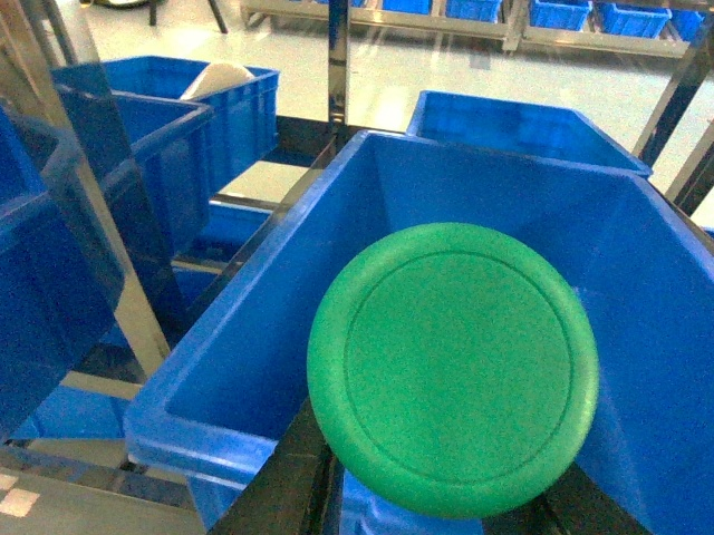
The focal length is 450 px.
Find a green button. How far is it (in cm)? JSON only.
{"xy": [452, 369], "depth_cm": 6.5}
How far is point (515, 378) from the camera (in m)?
0.064
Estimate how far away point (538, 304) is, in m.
0.064
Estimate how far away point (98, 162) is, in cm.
26.3
